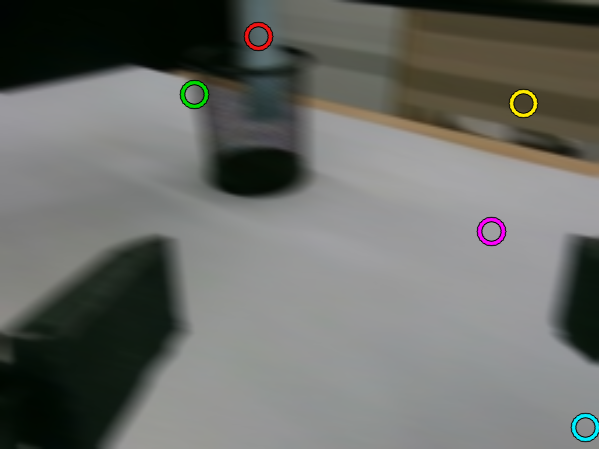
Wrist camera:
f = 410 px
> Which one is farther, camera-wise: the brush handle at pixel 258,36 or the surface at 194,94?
surface at 194,94
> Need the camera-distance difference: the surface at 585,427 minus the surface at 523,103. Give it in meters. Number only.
-1.119
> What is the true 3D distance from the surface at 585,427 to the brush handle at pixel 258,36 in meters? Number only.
0.303
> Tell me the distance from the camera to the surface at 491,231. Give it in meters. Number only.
0.282
